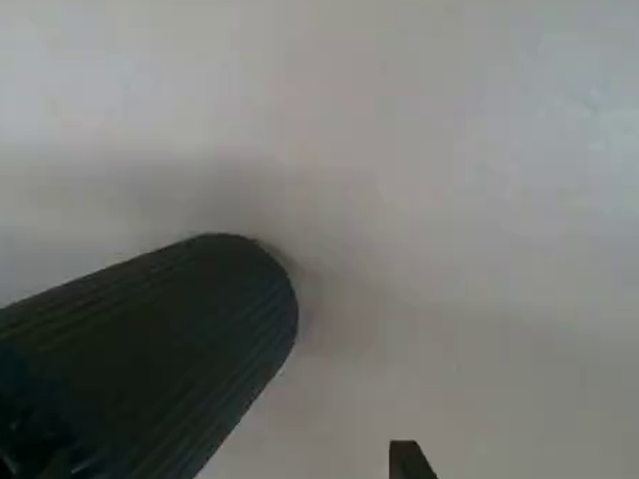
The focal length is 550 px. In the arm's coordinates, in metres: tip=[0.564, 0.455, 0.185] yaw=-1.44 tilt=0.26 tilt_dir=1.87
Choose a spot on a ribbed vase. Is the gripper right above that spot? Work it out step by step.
Ribbed vase: pixel (138, 365)
Where the gripper would land: (326, 302)
Error right in the image ≈ -0.037 m
Error up in the image ≈ 0.016 m, after correcting for the viewing angle (in raw pixels, the point is below the landing spot)
Image right, in the arm's axes = (cos(yaw), sin(yaw)) = (cos(-1.44), sin(-1.44)) = (0.130, -0.991)
Image up, in the arm's axes = (-sin(yaw), cos(yaw)) = (0.991, 0.130)
Move = error right * image right + error up * image up = -0.037 * (0.130, -0.991) + 0.016 * (0.991, 0.130) = (0.011, 0.039) m
Target = tip + move = (0.564, 0.455) + (0.011, 0.039) = (0.575, 0.494) m
Length of the move = sqrt(0.011^2 + 0.039^2) = 0.041 m
Lined up (within 0.02 m)? 0.041 >= 0.02, so no
